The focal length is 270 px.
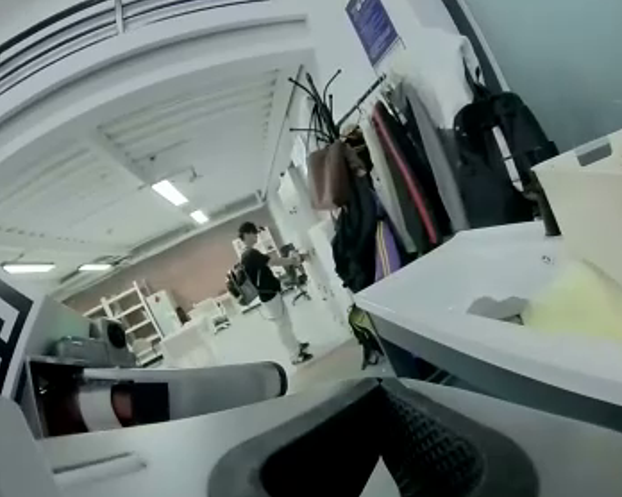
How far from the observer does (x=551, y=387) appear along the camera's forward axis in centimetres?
18.3

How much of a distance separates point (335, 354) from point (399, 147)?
199.6cm

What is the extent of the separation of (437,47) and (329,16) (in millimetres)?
1188

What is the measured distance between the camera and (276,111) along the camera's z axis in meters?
3.193

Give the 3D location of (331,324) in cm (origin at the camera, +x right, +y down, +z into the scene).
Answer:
(24.4, 98.5, 346.4)

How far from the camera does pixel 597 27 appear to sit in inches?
18.86

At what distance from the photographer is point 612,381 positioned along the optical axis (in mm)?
117

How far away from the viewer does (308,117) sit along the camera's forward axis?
1408 mm

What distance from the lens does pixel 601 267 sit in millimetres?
218

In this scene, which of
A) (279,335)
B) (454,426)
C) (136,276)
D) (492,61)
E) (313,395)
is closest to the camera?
(454,426)

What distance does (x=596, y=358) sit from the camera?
0.140 m

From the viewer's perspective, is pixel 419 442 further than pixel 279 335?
No

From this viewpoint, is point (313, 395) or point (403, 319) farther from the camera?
point (403, 319)

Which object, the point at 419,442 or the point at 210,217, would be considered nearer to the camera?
the point at 419,442

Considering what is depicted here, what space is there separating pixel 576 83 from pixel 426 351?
4.198 feet

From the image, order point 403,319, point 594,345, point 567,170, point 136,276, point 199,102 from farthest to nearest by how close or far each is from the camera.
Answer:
point 136,276 > point 199,102 > point 403,319 > point 567,170 > point 594,345

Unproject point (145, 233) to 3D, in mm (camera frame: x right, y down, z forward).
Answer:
(-2896, -249, 4620)

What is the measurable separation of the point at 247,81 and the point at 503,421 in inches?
124.13

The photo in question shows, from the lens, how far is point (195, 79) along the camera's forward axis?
6.053 ft

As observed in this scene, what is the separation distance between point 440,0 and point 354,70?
2.244ft

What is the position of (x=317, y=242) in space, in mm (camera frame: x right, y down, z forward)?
(49, -52, 2297)

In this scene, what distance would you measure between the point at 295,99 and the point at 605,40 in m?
2.688

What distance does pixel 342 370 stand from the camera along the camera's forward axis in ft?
6.706
